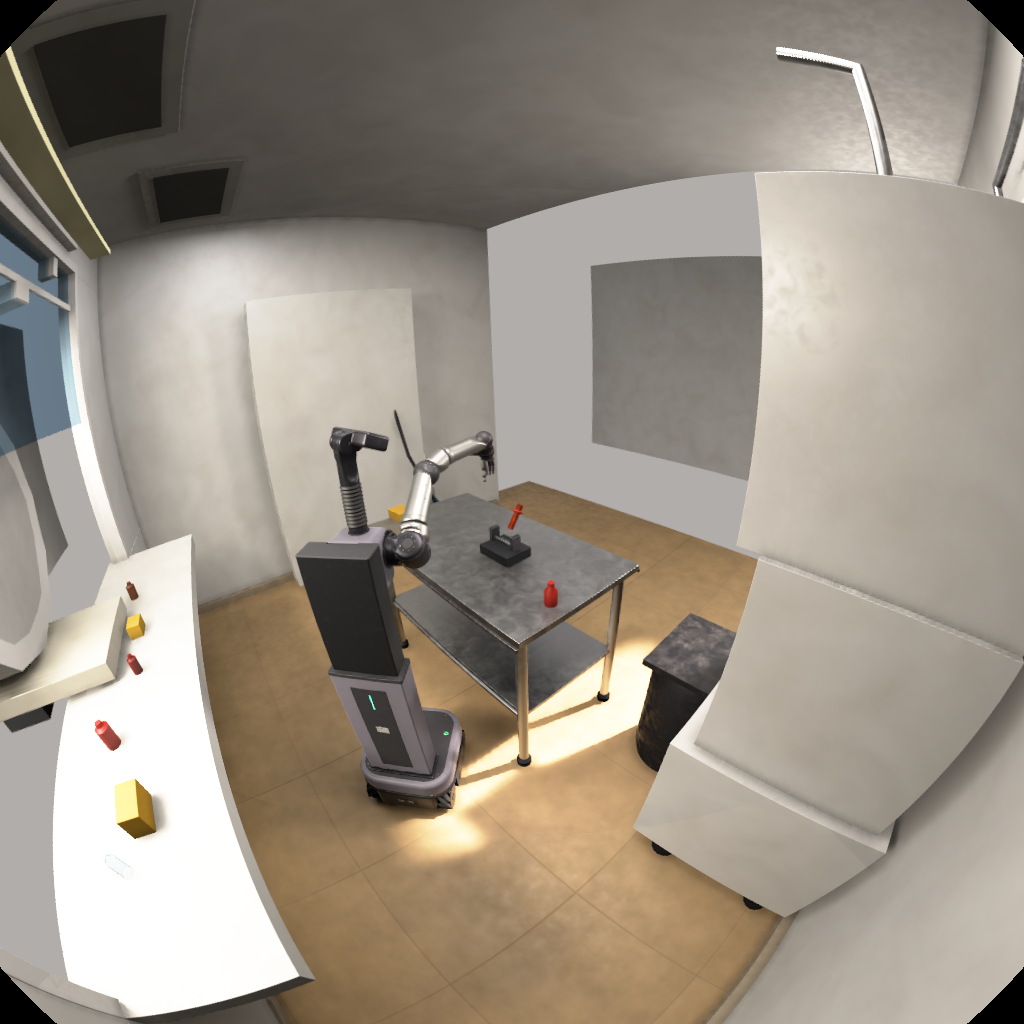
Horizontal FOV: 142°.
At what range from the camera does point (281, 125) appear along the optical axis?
42.88 inches

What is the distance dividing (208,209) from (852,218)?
319.8 centimetres

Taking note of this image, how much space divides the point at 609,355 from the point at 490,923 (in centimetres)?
688.1

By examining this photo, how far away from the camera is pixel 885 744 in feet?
1.762

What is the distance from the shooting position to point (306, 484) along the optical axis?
2.874m

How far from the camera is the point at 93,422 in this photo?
152.6 cm

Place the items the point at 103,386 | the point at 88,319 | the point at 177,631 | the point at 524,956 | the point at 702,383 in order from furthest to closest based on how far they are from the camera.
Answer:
the point at 702,383 > the point at 103,386 > the point at 88,319 > the point at 177,631 > the point at 524,956

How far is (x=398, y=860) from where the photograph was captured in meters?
1.203

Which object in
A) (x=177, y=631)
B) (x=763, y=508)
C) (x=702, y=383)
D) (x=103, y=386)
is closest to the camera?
(x=763, y=508)

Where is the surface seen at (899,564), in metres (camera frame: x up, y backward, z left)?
(-0.096, -0.515, -0.709)

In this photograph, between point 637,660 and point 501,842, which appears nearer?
point 501,842

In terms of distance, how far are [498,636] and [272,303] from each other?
104.18 inches

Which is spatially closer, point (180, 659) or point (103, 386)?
point (180, 659)

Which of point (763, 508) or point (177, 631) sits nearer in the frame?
point (763, 508)

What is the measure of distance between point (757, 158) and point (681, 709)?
2907mm

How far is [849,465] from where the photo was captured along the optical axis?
56.3 cm

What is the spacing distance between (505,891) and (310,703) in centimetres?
147.8

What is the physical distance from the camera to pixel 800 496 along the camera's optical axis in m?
0.655

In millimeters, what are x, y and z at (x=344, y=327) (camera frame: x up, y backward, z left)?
(1380, -2706, 1253)

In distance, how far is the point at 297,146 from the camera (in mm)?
1330

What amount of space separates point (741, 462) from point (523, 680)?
5036 mm

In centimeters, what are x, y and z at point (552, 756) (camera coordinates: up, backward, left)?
(-115.8, -171.6, -19.2)

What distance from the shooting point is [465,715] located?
197.4cm
